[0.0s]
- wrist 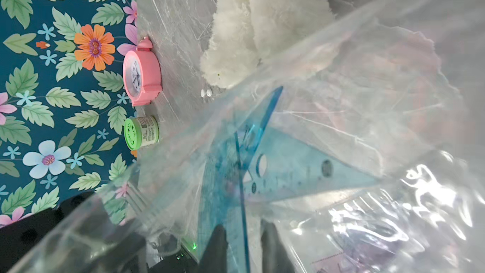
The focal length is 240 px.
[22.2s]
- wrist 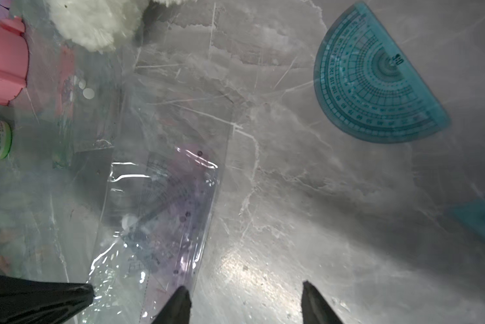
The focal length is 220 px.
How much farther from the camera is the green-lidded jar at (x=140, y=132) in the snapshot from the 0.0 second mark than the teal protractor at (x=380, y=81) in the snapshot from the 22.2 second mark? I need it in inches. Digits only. 14.7
